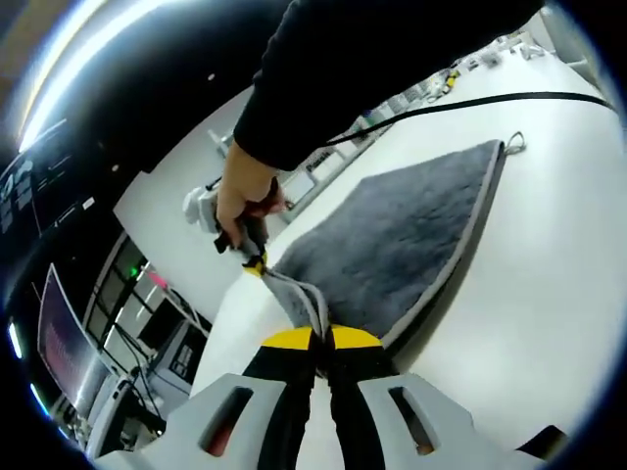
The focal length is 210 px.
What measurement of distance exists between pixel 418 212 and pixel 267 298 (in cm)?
32.9

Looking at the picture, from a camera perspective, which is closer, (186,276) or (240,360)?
(240,360)

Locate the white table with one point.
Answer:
(548, 294)

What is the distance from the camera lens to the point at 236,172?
22.0cm

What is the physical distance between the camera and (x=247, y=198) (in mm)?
257

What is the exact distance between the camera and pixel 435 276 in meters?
0.133

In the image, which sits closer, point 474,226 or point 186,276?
point 474,226

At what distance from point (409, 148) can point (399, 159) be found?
5.4cm

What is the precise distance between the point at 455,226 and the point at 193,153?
3010 millimetres

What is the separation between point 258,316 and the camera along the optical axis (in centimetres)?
36.6

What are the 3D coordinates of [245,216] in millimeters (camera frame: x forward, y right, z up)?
(317, -114, 28)

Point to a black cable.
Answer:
(490,100)

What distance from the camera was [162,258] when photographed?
2091 millimetres

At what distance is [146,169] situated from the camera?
2021 millimetres

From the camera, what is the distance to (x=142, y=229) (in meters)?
1.998

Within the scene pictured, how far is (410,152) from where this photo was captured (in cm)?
44.3

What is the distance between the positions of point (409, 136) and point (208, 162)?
8.509 feet

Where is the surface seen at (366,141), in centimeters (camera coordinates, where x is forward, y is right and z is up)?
(240.5, 63.4, 117.9)

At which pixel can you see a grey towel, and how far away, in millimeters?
[401,245], 199 millimeters

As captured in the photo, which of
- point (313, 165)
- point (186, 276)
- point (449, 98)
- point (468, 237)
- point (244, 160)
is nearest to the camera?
point (468, 237)
